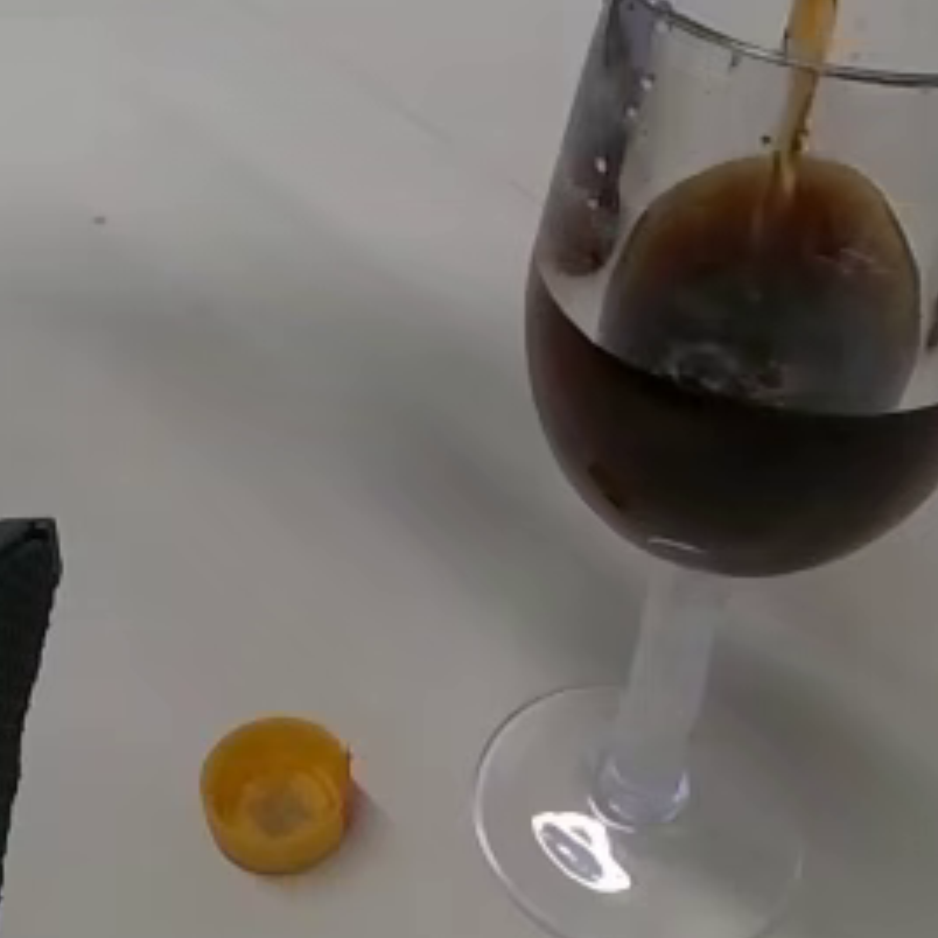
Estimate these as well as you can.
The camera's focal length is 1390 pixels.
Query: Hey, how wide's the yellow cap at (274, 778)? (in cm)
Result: Roughly 3.0 centimeters.
